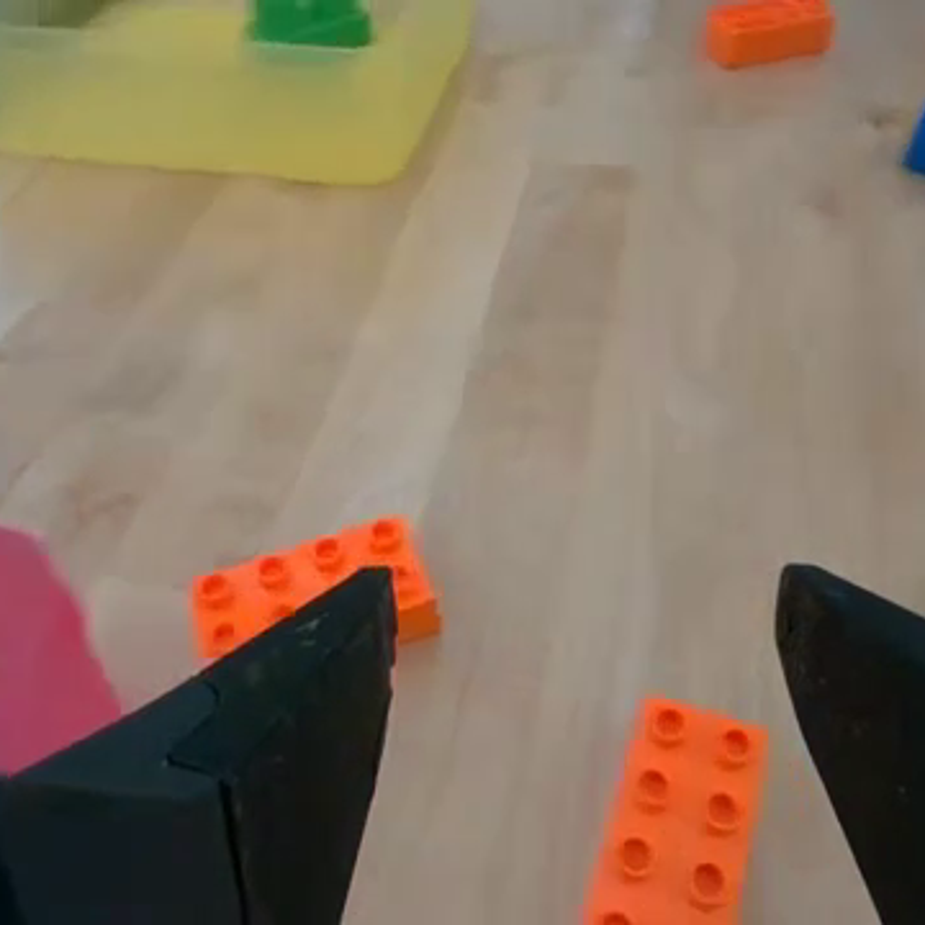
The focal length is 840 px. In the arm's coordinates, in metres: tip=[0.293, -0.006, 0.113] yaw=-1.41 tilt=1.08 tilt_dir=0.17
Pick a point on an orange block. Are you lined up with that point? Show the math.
Orange block: pixel (669, 872)
Spot straight below the gripper: (552, 885)
Offset right in the image ~ 0.026 m
Offset up in the image ~ -0.003 m
Image right, in the arm's axes = (cos(yaw), sin(yaw)) = (cos(-1.41), sin(-1.41)) = (0.160, -0.987)
Image up, in the arm's axes = (-sin(yaw), cos(yaw)) = (0.987, 0.160)
Move = offset right * image right + offset up * image up = 0.026 * (0.160, -0.987) + (-0.003) * (0.987, 0.160) = (0.001, -0.026) m
Target = tip + move = (0.293, -0.006) + (0.001, -0.026) = (0.294, -0.032) m
Length of the move = sqrt(0.001**2 + (-0.026)**2) = 0.026 m
Lined up (within 0.02 m)? 0.026 >= 0.02, so no
